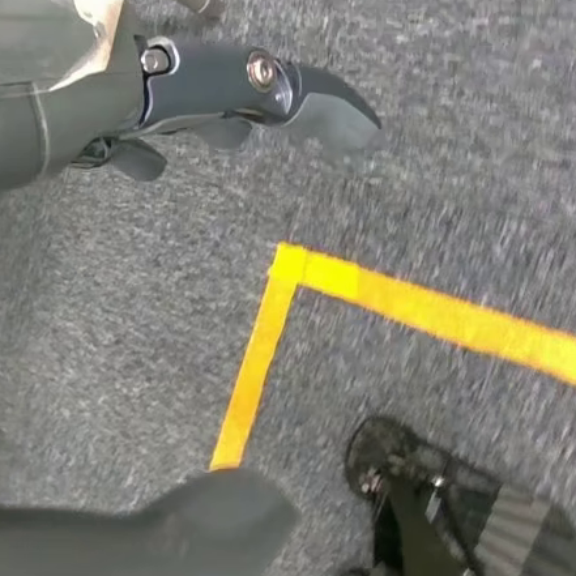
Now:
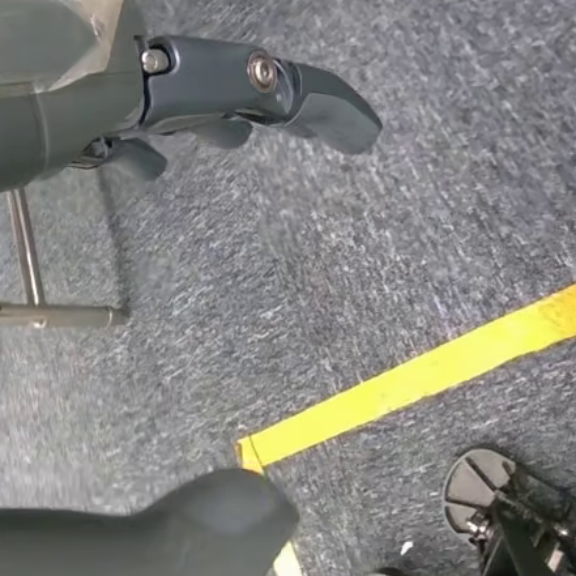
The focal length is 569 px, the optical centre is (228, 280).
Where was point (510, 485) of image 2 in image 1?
[398, 449]
